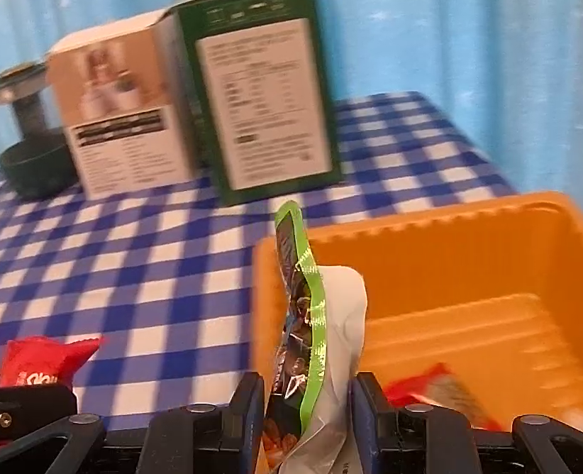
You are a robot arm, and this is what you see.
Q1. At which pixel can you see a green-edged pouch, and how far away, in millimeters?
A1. x=308, y=334, 137 mm

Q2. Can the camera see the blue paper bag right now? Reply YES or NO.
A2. NO

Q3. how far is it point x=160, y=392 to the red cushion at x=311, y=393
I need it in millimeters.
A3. The camera can't see the red cushion from here.

